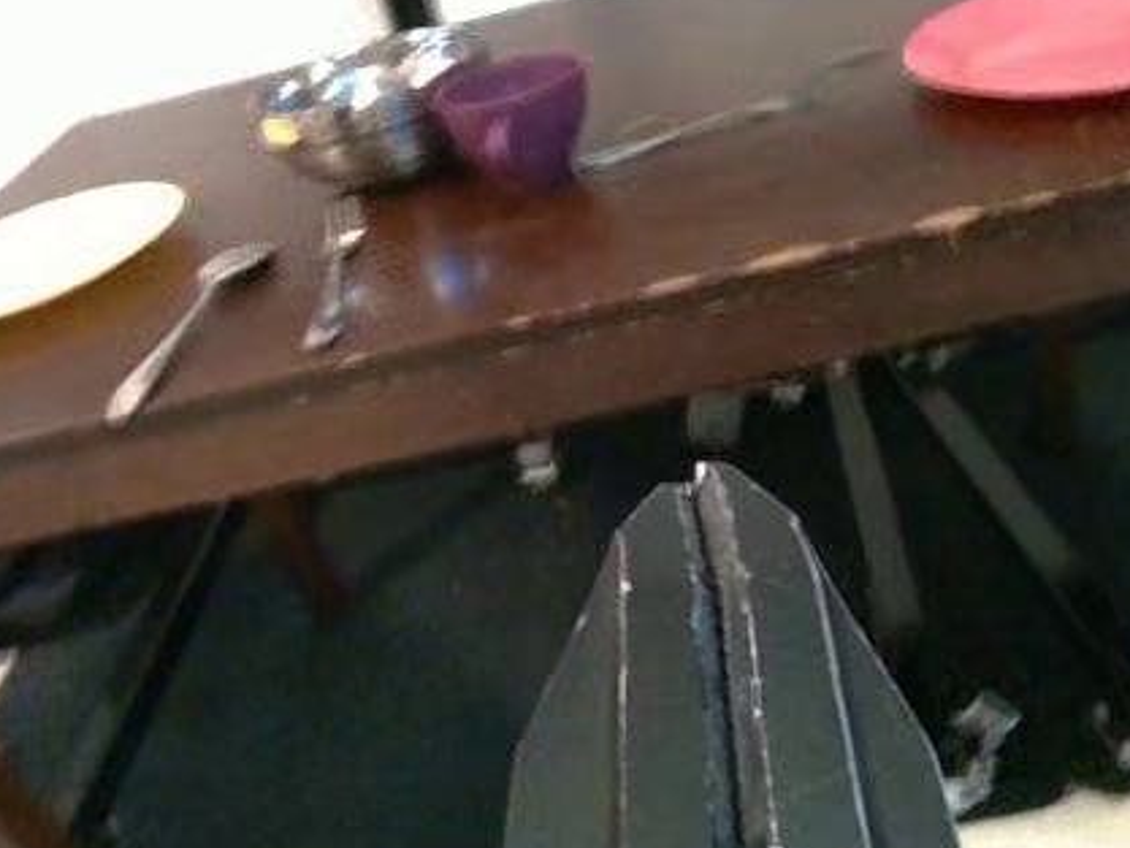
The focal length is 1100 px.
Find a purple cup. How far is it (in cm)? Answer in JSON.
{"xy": [513, 117], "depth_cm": 61.2}
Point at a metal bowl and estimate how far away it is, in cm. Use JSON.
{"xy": [356, 117], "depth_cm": 68.5}
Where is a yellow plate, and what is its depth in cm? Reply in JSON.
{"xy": [23, 256], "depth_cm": 74.6}
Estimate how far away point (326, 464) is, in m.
0.544
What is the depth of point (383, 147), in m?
0.687
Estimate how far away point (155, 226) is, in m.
0.712
